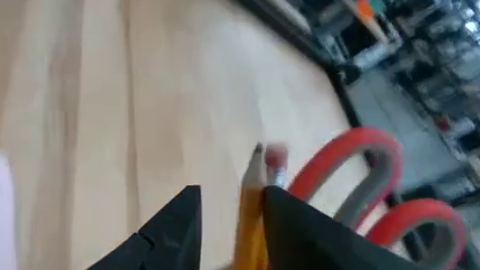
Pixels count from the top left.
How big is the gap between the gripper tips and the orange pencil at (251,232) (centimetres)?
1.2 cm

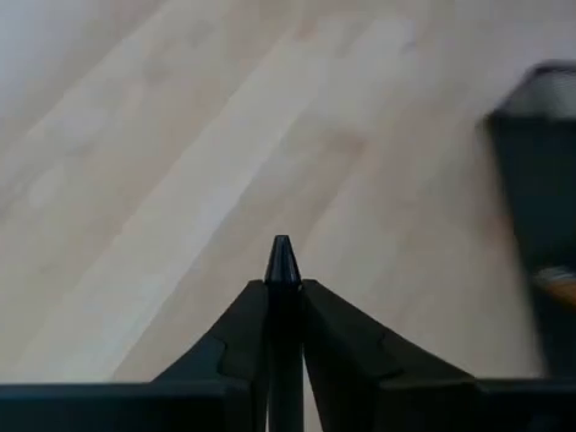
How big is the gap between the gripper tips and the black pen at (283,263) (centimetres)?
1.0 cm

